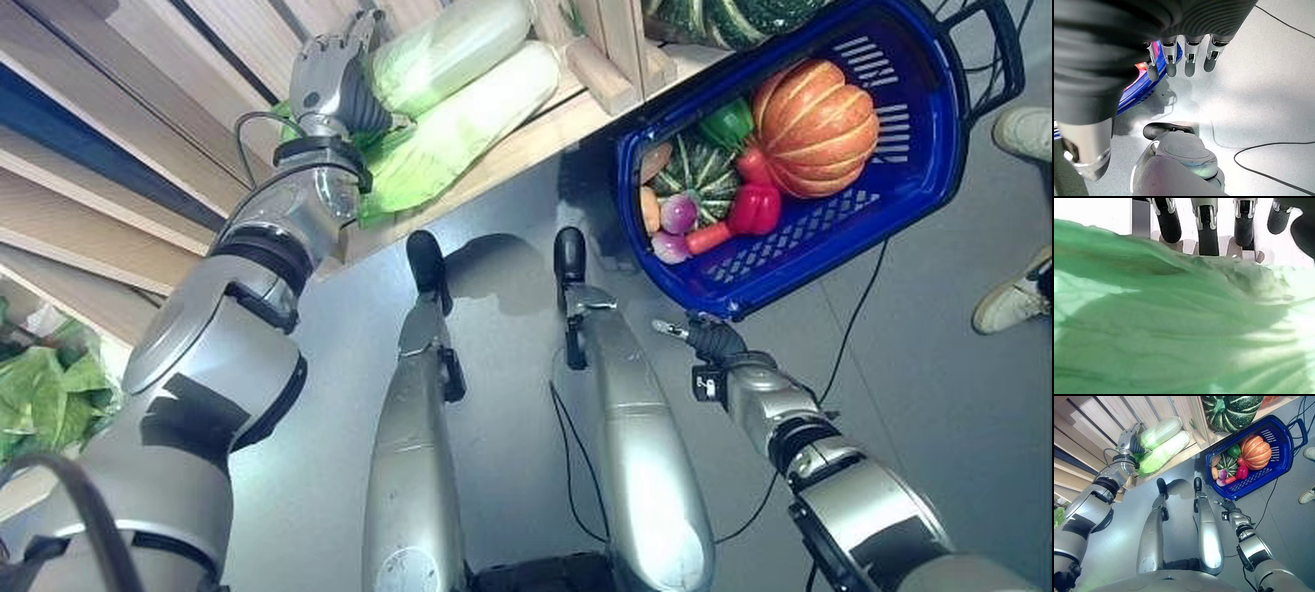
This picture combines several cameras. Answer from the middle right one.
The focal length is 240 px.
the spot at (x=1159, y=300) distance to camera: 5.2 in
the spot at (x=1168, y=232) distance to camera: 6.2 in
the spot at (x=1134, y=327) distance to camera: 5.0 in
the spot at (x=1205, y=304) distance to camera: 5.3 in
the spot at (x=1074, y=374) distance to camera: 4.8 in
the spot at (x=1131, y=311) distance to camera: 5.2 in
